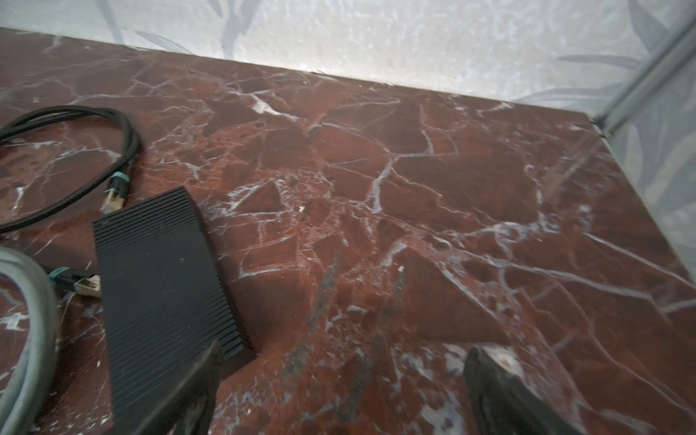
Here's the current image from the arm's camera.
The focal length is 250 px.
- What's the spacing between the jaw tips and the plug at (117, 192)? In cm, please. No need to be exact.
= 25
